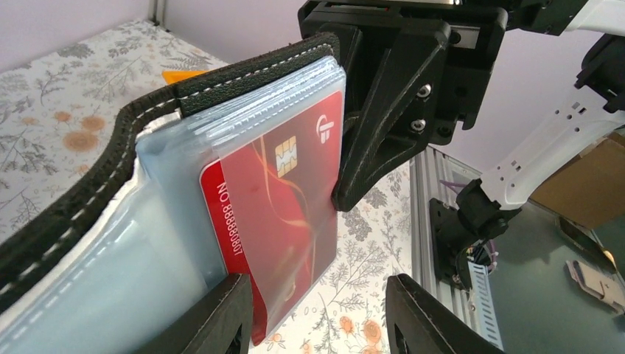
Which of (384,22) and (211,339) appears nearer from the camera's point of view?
(211,339)

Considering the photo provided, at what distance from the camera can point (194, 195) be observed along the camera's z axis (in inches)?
2.91

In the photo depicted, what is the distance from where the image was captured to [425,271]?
549mm

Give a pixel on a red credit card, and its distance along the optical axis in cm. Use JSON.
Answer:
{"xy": [284, 222], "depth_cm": 10.4}

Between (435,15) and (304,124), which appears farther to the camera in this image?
(435,15)

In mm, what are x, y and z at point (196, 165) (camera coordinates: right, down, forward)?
(-26, -2, 71)

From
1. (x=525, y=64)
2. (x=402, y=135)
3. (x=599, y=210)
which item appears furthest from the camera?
(x=599, y=210)

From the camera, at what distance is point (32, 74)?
486 millimetres

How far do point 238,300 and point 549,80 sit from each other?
0.840 meters

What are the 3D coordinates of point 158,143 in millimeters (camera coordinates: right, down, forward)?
(-33, -7, 67)

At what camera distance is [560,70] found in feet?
2.196

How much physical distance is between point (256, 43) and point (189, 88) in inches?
29.97

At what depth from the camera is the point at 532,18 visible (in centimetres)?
19.7

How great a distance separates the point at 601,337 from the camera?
614 mm

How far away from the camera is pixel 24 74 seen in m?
0.478

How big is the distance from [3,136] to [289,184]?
496mm

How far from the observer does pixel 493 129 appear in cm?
78.8
